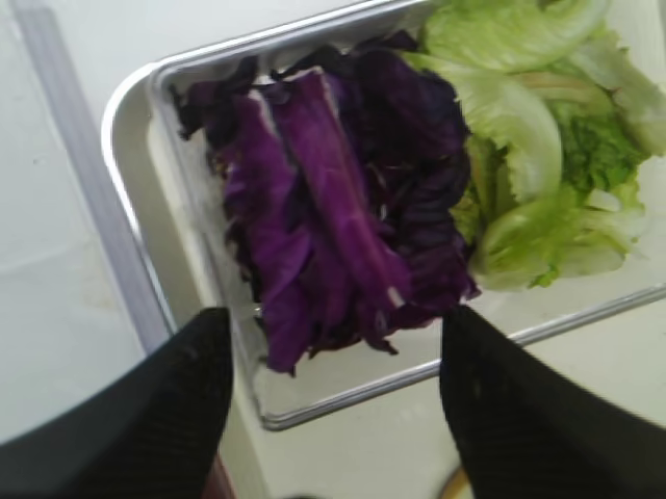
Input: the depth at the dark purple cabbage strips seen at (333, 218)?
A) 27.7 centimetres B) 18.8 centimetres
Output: B
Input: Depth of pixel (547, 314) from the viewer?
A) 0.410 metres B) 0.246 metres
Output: B
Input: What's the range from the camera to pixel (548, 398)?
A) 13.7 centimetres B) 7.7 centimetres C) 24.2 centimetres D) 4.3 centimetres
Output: B
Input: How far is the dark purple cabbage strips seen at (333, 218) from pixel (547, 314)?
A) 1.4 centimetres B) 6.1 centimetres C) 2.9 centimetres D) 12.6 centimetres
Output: D
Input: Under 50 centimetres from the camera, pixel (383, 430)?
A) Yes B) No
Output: A
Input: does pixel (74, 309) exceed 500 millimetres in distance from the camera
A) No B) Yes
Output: A
